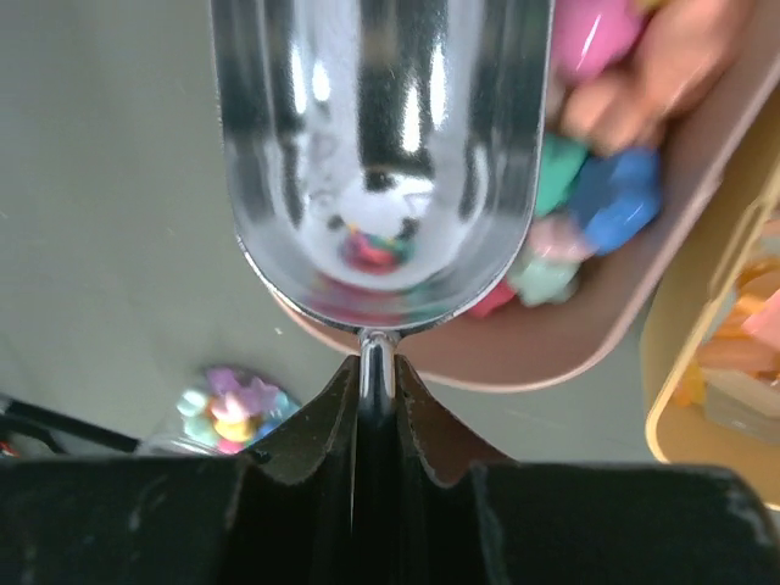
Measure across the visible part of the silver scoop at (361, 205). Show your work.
Physical size ≈ 6.4 cm
Edges: (233, 205), (533, 205)
Size in the image = 533 − 233 = 300 px
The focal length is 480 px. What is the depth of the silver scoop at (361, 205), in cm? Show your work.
Depth = focal length × physical size ÷ size in the image = 480 × 6.4 ÷ 300 = 10.2 cm
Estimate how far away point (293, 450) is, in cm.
7.6
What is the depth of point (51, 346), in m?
0.319
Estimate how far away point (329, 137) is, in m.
0.100
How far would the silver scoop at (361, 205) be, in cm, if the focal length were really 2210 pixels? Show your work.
Depth = focal length × physical size ÷ size in the image = 2210 × 6.4 ÷ 300 = 47.1 cm
